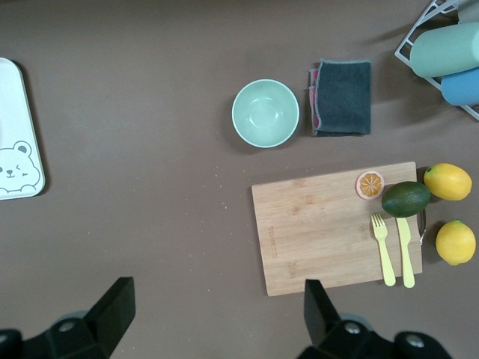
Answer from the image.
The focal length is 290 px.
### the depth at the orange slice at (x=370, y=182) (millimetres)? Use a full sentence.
In camera coordinates, the orange slice at (x=370, y=182) has a depth of 572 mm.

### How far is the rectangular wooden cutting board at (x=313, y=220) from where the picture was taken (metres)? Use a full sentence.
The rectangular wooden cutting board at (x=313, y=220) has a depth from the camera of 0.585 m.

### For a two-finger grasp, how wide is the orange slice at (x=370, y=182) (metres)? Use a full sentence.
To fit around the orange slice at (x=370, y=182), the fingers should spread 0.057 m.

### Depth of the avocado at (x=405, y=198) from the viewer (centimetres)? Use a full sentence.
The distance from the camera to the avocado at (x=405, y=198) is 52.7 cm.

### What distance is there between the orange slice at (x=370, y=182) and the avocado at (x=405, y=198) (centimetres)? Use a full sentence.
The direct distance between the orange slice at (x=370, y=182) and the avocado at (x=405, y=198) works out to 7.0 cm.

